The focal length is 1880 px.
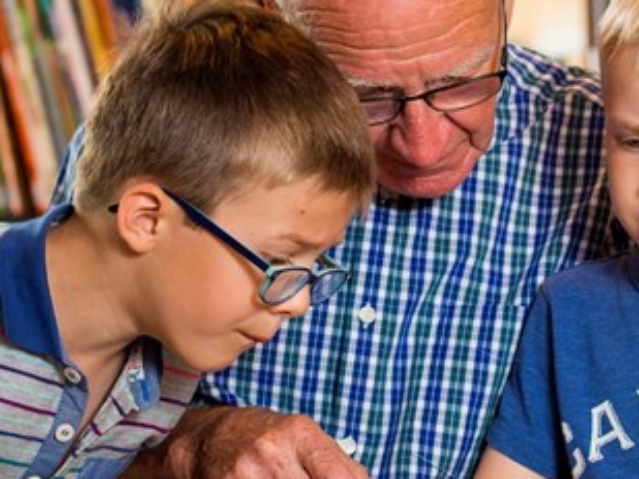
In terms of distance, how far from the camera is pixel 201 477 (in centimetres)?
165

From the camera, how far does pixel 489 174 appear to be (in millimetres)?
1855

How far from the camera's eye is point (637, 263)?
170 centimetres

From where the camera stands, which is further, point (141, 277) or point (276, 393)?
point (276, 393)

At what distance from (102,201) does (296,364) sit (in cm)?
34

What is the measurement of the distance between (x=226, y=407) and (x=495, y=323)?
27cm

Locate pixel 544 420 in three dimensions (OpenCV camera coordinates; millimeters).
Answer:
(203, 163, 1697)

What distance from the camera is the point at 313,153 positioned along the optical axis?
5.02ft

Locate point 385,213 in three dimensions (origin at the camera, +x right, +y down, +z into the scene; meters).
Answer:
(0.07, -0.03, 1.85)

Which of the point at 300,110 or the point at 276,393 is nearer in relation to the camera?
the point at 300,110

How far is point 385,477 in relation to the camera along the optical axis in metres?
1.80

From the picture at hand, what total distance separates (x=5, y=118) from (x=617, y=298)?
5.69 ft

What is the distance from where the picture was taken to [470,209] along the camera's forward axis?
185 cm

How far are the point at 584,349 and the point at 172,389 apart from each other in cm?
37

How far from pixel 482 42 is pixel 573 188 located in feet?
0.63

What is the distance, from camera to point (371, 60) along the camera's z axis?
176 cm

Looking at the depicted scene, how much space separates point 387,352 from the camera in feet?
5.99

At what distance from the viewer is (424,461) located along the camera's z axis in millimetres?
1785

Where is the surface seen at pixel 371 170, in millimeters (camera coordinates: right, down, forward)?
(43, -58, 1578)

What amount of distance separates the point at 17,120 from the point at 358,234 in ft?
4.81
